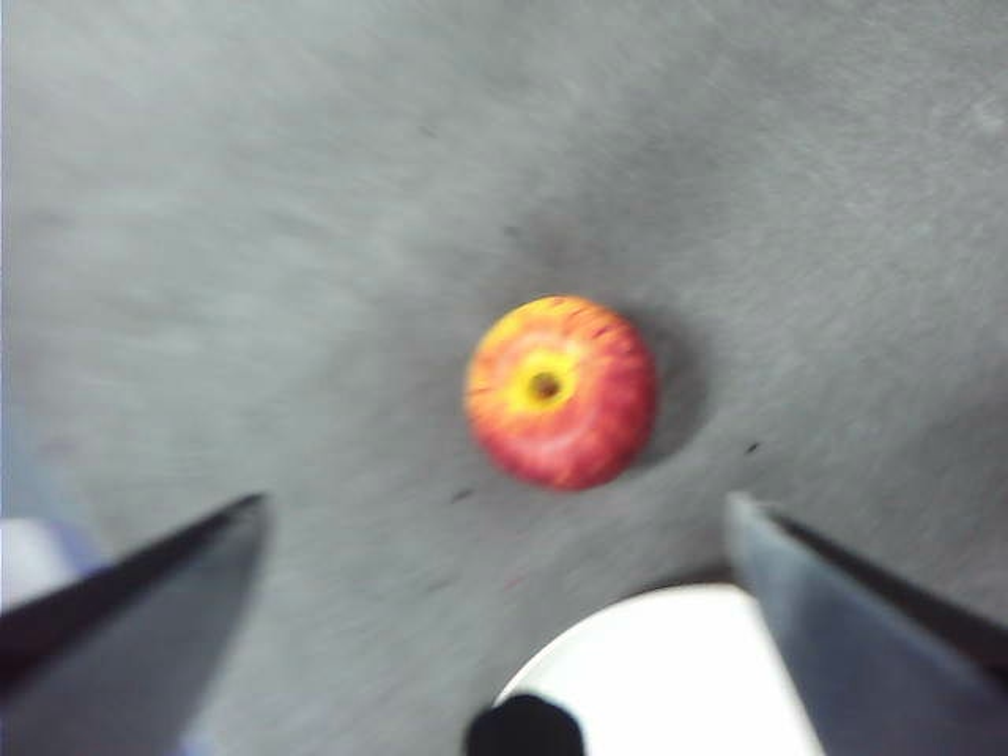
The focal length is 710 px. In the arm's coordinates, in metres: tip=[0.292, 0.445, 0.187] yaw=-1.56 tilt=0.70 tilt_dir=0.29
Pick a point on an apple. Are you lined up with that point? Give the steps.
Apple: at (561, 381)
Where the gripper would land if it went straight down: (604, 557)
Gap right in the picture ≈ -0.006 m
Gap up in the picture ≈ 0.055 m
Picture right, in the arm's axes = (cos(yaw), sin(yaw)) = (cos(-1.56), sin(-1.56)) = (0.011, -1.000)
Picture up, in the arm's axes = (-sin(yaw), cos(yaw)) = (1.000, 0.011)
Move = gap right * picture right + gap up * picture up = -0.006 * (0.011, -1.000) + 0.055 * (1.000, 0.011) = (0.055, 0.007) m
Goal = tip + move = (0.292, 0.445) + (0.055, 0.007) = (0.347, 0.452) m
Distance to move = sqrt(0.055^2 + 0.007^2) = 0.055 m
Lined up (within 0.02 m)? 0.055 >= 0.02, so no
